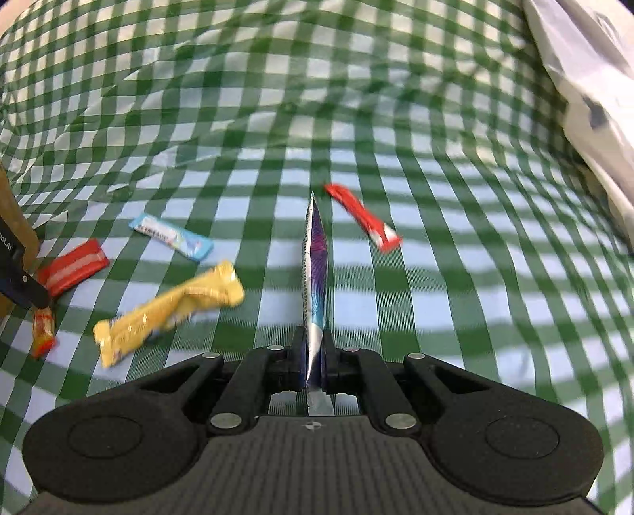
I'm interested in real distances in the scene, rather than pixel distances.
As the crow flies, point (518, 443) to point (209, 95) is 45 centimeters.
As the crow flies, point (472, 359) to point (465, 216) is 17 centimeters.
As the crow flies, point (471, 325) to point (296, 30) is 42 centimeters.
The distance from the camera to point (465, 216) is 29 centimeters.
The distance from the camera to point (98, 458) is 4 centimeters.
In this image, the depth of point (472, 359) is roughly 18 centimeters.
